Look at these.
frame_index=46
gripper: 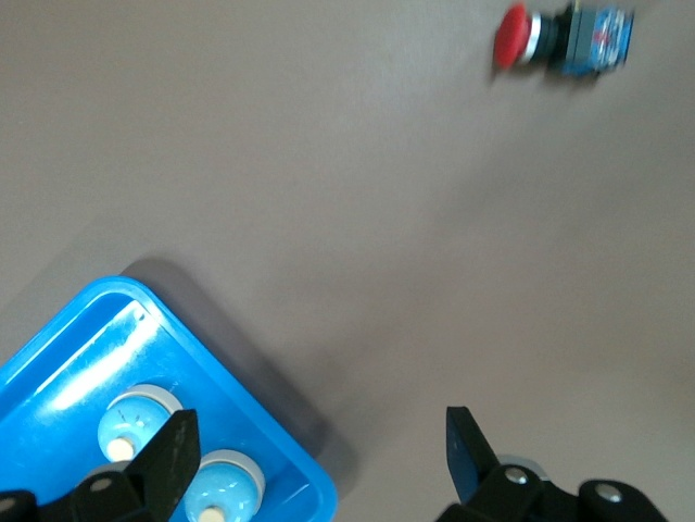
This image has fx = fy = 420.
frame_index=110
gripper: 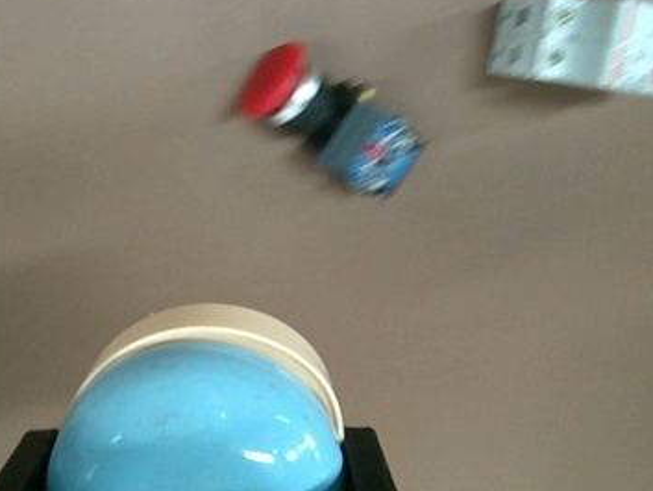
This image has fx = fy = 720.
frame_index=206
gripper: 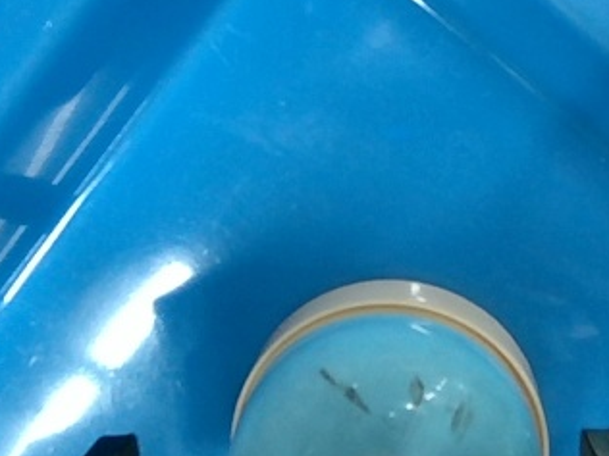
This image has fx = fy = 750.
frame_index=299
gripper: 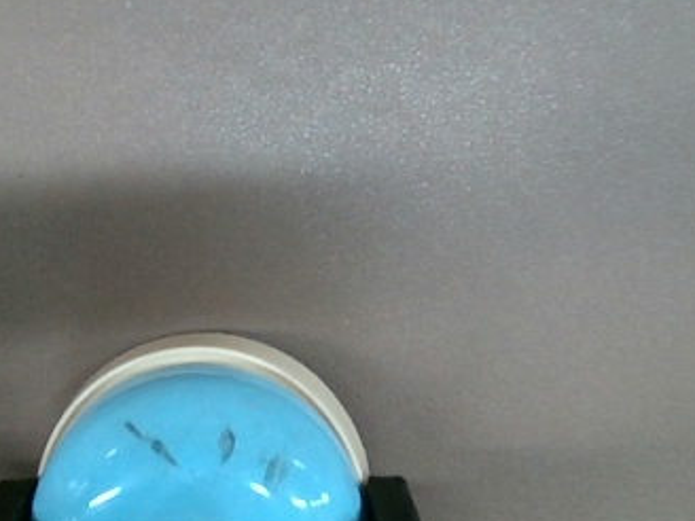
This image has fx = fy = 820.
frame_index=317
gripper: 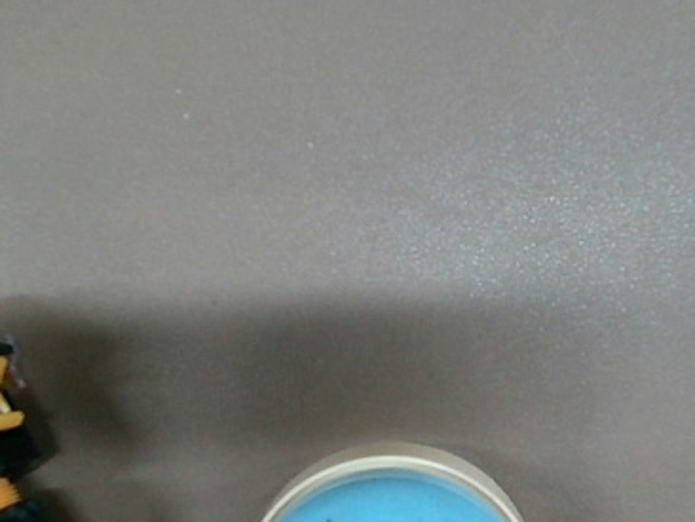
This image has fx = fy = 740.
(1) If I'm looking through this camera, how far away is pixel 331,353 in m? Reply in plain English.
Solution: Approximately 0.160 metres.
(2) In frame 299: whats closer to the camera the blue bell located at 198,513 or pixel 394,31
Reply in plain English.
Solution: The blue bell located at 198,513 is closest.
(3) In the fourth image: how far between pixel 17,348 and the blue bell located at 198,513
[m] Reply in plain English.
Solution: Approximately 0.056 metres.
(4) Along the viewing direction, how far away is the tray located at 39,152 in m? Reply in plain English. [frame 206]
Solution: Close to 0.145 metres.
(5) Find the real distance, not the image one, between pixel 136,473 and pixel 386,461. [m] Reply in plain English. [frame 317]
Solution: About 0.057 metres apart.
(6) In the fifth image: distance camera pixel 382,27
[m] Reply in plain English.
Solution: Pixel 382,27 sits about 0.162 metres away.
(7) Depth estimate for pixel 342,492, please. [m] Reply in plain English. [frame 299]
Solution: 0.136 metres, roughly.
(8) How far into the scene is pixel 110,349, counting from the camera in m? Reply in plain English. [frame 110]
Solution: Roughly 0.143 metres from the viewpoint.
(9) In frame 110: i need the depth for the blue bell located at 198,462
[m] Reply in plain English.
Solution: I'd estimate 0.118 metres.
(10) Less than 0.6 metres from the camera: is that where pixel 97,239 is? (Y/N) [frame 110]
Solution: Y
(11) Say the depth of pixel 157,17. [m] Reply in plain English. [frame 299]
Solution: It's about 0.155 metres away.
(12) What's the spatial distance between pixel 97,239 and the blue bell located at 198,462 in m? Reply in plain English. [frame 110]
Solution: Somewhere around 0.221 metres.
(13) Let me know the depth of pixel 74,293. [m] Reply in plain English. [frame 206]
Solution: It's 0.169 metres away.
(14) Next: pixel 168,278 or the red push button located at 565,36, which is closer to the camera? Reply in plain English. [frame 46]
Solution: It looks like the red push button located at 565,36 is nearer.
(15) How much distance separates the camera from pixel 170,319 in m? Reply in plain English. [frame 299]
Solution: It's roughly 0.161 metres from the lens.
